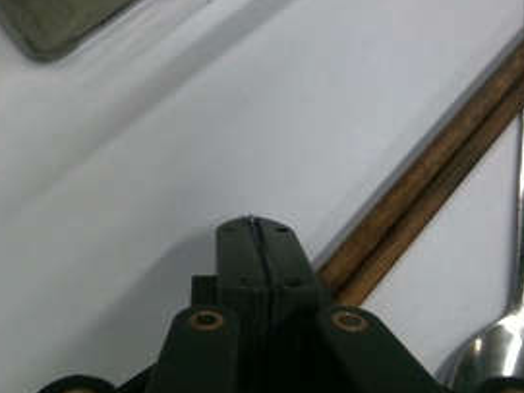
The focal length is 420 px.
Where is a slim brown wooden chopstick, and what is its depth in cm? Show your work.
Pixel: (378, 241)
Edge pixels: (447, 124), (482, 154)
Span in the image = sqrt((482 - 447)**2 + (154 - 124)**2) = 46 px
Physical span ~ 1.3 cm
Distance = focal length * physical span / span in the image = 420 * 1.3 / 46 = 11.9 cm
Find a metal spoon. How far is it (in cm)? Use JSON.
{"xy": [511, 349], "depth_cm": 10.8}
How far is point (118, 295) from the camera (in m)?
0.115
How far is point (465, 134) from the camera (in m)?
0.121
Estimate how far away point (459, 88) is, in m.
0.125
